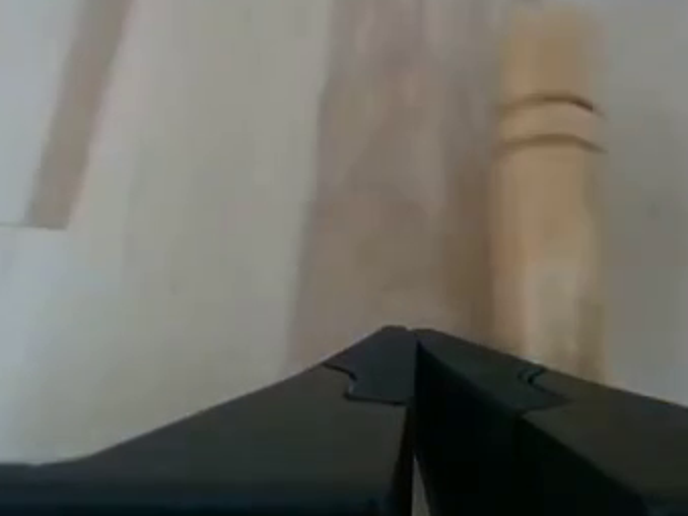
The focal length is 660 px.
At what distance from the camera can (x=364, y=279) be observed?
0.115 meters

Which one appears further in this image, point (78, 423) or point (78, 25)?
point (78, 25)

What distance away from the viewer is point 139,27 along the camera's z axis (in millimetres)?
131

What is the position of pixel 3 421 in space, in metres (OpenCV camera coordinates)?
(-0.053, 0.026, 0.104)

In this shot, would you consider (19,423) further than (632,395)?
Yes

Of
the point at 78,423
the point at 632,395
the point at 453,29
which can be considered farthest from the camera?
the point at 453,29

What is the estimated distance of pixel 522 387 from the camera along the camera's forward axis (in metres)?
0.071

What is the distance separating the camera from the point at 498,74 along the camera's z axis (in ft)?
0.415

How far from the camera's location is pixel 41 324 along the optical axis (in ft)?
0.357

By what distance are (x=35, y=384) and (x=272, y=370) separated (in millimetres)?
38

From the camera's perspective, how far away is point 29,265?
0.369 feet

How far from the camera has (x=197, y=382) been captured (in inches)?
4.24

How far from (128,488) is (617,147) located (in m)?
0.109

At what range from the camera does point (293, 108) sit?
0.124 meters

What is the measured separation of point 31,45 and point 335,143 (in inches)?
2.50

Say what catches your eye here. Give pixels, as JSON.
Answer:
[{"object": "wooden handle", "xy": [544, 313]}]

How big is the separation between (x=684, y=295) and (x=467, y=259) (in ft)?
0.119

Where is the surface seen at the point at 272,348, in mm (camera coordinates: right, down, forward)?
(-12, 15, 110)
